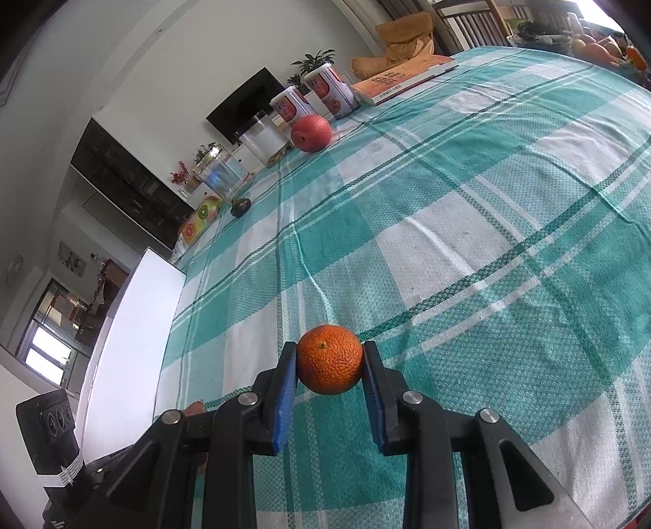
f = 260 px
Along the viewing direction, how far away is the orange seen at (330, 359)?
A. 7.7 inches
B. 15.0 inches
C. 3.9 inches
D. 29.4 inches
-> C
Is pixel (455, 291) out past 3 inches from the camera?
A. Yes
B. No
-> A
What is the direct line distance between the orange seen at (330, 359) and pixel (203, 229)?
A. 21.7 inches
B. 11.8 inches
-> A
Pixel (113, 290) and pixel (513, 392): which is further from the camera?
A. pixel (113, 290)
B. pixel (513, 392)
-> A
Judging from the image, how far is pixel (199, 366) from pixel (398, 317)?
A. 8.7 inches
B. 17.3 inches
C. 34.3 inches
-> A
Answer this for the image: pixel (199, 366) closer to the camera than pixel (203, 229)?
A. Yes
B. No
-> A
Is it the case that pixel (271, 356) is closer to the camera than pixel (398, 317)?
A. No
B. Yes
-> A
